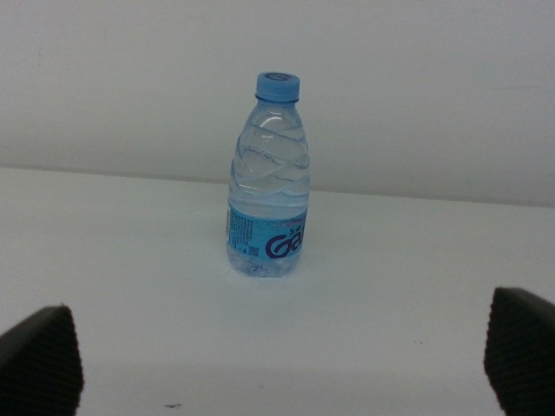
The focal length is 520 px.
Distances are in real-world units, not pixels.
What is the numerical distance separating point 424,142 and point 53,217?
1.402 feet

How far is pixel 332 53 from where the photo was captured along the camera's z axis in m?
0.582

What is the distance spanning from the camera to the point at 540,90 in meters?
0.614

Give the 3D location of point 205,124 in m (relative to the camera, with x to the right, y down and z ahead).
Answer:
(-0.086, -0.099, 0.615)

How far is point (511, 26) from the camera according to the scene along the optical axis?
577mm

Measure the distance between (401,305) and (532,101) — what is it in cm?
33.2

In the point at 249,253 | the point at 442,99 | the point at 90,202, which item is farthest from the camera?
the point at 442,99

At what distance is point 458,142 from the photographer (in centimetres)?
64.1

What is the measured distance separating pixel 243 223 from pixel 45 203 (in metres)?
0.242

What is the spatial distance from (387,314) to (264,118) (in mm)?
187

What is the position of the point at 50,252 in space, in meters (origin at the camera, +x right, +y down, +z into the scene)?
(-0.196, 0.038, 0.445)

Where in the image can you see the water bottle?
(271, 184)

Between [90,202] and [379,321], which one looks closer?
[379,321]

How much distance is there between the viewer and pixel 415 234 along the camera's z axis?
557 mm

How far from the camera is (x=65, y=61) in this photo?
575 mm

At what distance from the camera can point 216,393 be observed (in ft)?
1.088

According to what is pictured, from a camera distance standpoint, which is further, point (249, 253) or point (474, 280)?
point (474, 280)

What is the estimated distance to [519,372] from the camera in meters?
0.105
